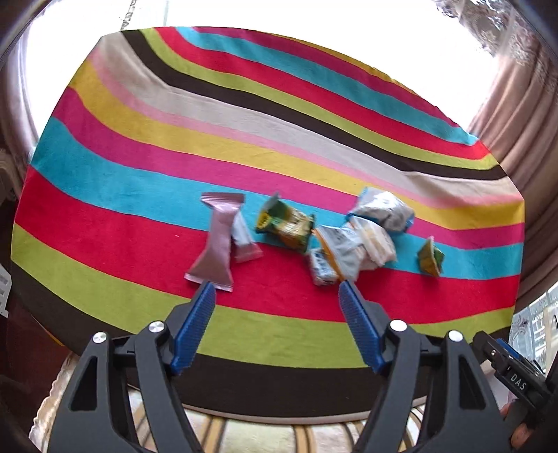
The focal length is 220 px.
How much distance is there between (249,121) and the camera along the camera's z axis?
0.31m

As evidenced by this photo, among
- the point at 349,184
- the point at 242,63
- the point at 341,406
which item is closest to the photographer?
the point at 341,406

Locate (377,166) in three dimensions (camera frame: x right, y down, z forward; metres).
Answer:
(0.184, -0.117, 0.357)

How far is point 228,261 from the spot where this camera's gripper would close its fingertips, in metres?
0.06

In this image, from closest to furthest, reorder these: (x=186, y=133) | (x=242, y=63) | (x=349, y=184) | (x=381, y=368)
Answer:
(x=381, y=368) → (x=186, y=133) → (x=349, y=184) → (x=242, y=63)

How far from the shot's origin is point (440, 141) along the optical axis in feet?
1.35

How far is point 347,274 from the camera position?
7.27 inches

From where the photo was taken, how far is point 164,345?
65 mm

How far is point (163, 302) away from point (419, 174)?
1.567 ft

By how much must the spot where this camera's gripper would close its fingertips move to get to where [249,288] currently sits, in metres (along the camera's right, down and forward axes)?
(-0.024, 0.015, 0.047)

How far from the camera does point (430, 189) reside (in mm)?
354

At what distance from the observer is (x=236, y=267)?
0.609ft

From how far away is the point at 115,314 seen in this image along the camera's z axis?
0.13 metres

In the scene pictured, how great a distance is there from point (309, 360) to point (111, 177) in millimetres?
291

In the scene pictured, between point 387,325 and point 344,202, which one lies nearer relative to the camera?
point 387,325

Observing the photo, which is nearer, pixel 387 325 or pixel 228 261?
pixel 387 325

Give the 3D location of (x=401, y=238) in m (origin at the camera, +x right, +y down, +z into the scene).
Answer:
(0.170, 0.013, 0.262)

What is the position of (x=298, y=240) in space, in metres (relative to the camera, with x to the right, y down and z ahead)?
(0.019, 0.010, 0.195)

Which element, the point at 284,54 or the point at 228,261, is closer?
the point at 228,261

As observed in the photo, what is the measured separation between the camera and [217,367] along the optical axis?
0.13m

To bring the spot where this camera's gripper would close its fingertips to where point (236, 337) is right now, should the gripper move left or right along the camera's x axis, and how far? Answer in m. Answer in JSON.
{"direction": "left", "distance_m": 0.032}

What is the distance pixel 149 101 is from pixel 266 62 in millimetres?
263

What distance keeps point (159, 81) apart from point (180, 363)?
39.5 cm

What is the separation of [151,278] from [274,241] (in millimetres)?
122

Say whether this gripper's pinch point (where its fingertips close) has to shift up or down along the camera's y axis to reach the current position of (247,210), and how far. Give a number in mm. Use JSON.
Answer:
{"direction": "up", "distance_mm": 55}

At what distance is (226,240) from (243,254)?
0.02 meters

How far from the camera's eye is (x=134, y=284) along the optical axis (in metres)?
0.15
